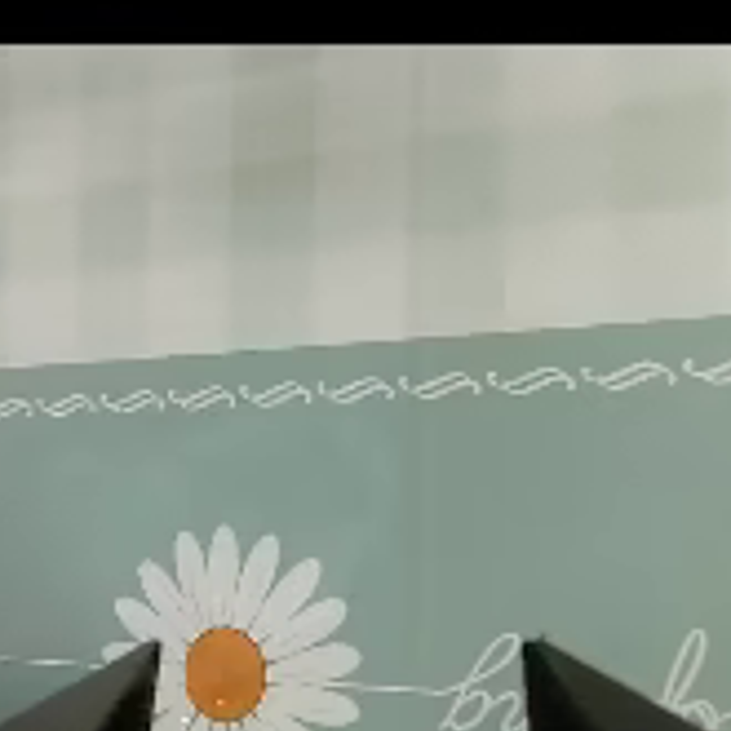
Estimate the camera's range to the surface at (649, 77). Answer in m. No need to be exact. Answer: about 0.38 metres
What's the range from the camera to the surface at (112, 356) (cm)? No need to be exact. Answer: about 45 centimetres
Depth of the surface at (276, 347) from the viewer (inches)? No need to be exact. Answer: about 17 inches
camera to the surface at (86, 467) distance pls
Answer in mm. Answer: about 450 millimetres
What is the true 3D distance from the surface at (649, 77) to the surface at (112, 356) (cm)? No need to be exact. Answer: about 25 centimetres
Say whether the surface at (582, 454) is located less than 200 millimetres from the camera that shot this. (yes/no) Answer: no
